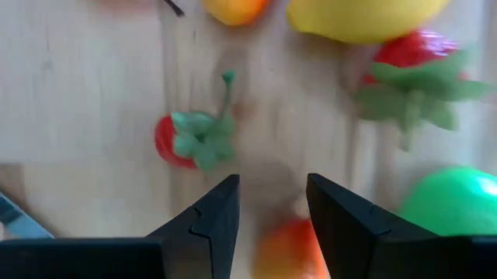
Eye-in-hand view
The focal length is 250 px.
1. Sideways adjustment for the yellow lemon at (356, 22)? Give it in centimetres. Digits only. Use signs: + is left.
-2
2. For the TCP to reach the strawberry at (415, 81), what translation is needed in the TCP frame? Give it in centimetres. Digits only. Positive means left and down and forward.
[-4, -4, -1]
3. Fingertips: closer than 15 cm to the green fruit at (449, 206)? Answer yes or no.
yes
